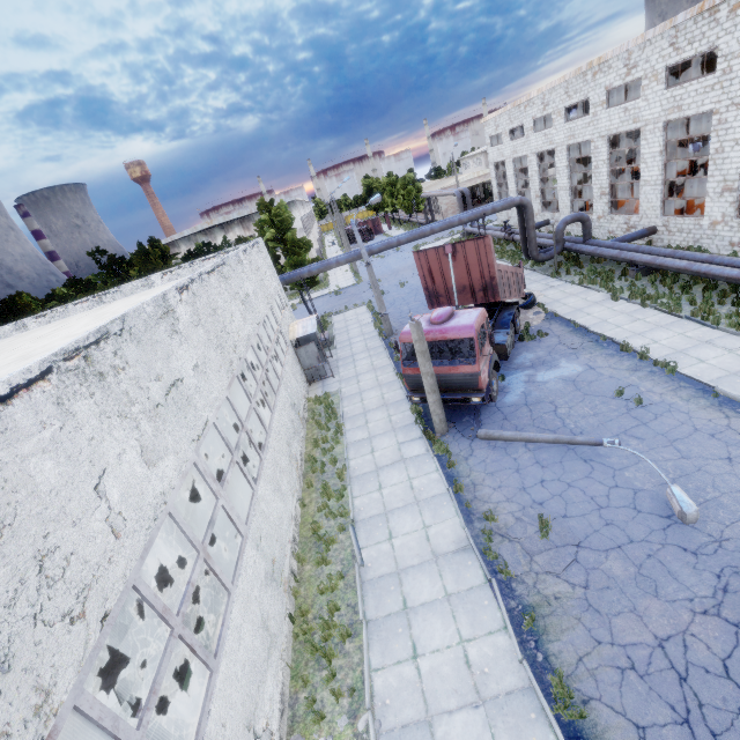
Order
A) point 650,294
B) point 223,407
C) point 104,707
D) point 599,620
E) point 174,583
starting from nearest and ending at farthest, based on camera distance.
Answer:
point 104,707, point 599,620, point 174,583, point 650,294, point 223,407

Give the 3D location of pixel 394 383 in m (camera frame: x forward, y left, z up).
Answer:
(18.22, -1.22, -0.65)

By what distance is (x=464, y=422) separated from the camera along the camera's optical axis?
13891mm

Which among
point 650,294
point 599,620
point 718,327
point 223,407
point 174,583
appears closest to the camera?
point 599,620

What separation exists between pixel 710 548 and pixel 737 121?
20436mm

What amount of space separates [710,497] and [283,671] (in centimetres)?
1047

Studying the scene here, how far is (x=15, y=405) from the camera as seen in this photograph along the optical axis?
13.5 feet

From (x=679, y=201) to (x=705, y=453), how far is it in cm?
2258

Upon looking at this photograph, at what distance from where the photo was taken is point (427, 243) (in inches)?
1897

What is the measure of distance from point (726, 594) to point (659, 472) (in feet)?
9.89

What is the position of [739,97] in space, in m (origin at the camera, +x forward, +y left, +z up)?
(16.77, -16.74, 12.34)

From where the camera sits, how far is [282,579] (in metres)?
9.32

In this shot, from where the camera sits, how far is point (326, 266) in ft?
77.0

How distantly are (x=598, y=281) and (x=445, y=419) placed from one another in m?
14.6

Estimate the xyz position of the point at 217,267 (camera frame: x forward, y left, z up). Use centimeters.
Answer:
(1231, 506, 341)

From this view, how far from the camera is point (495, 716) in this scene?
652 centimetres

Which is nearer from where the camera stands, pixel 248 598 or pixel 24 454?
pixel 24 454

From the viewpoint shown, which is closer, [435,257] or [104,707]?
[104,707]

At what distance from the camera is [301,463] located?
14352 millimetres

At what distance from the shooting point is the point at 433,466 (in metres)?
12.4

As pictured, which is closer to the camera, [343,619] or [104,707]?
[104,707]

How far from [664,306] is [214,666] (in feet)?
66.5

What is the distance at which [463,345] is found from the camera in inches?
555
